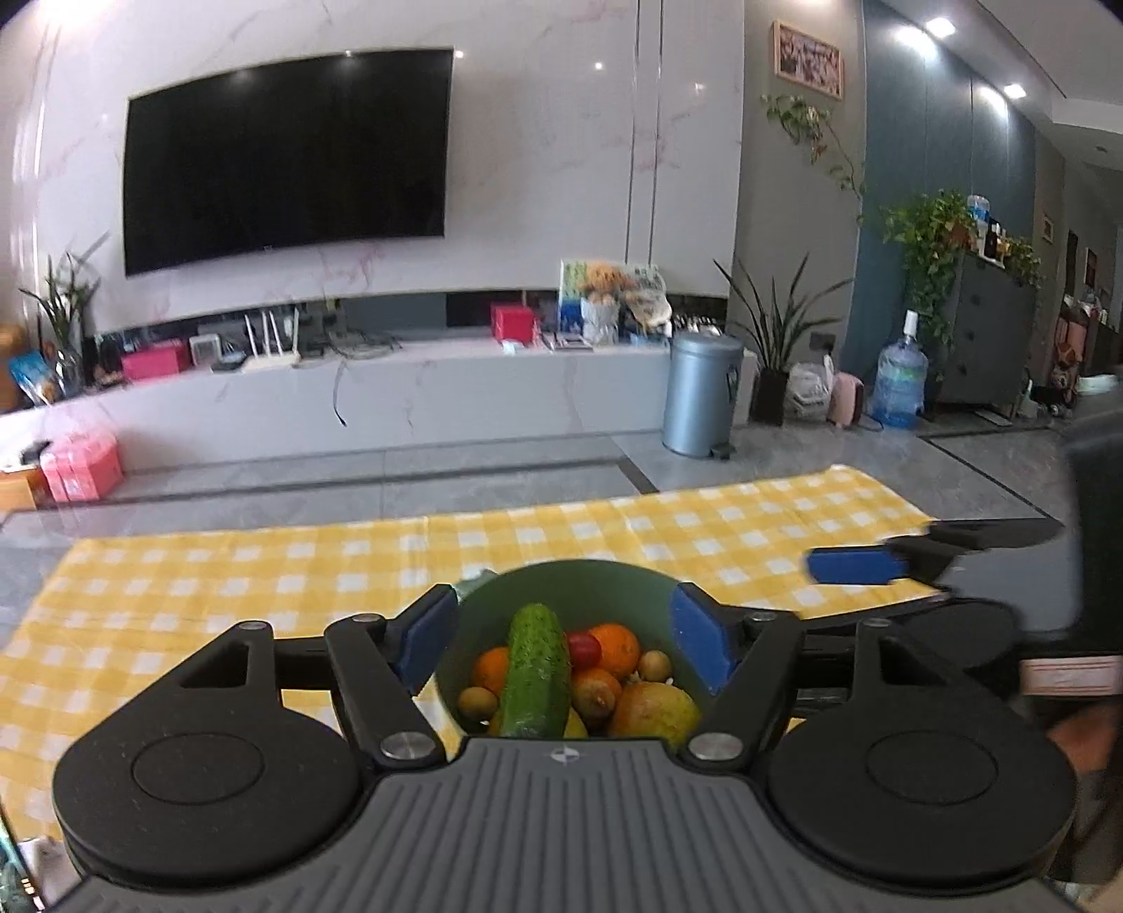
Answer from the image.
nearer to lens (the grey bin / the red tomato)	The red tomato
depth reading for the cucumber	26.0 cm
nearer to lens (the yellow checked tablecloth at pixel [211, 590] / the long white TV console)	The yellow checked tablecloth
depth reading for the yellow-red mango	28.6 cm
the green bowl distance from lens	38.6 cm
